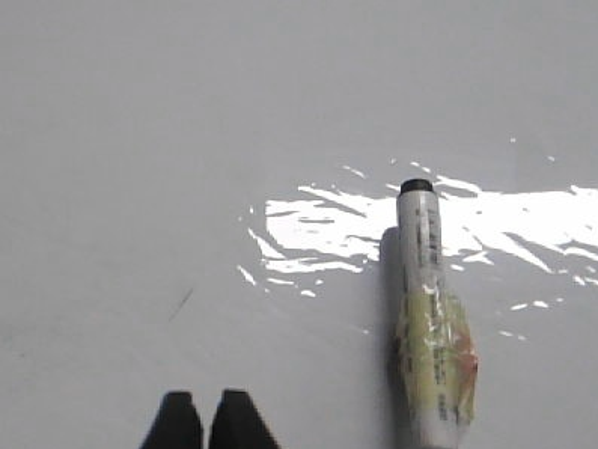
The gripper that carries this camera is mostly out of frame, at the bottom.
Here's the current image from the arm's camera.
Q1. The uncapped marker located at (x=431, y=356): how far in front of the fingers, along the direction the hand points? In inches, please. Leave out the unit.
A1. 5.3

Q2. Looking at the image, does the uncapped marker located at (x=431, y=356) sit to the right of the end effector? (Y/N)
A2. Y

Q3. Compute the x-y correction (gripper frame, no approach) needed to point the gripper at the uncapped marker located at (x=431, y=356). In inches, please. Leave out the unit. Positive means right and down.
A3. 3.3, 2.4

